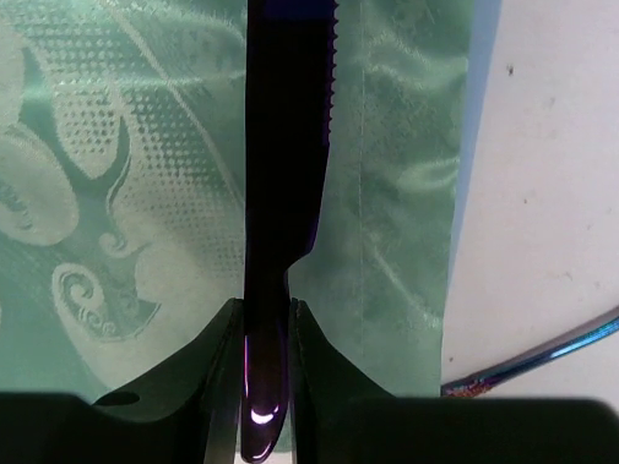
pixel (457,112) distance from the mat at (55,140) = 0.117 metres
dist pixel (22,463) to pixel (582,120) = 0.159 metres
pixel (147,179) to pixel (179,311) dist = 0.054 metres
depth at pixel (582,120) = 0.144 metres
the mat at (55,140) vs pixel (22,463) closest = pixel (22,463)
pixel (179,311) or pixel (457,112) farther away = pixel (179,311)
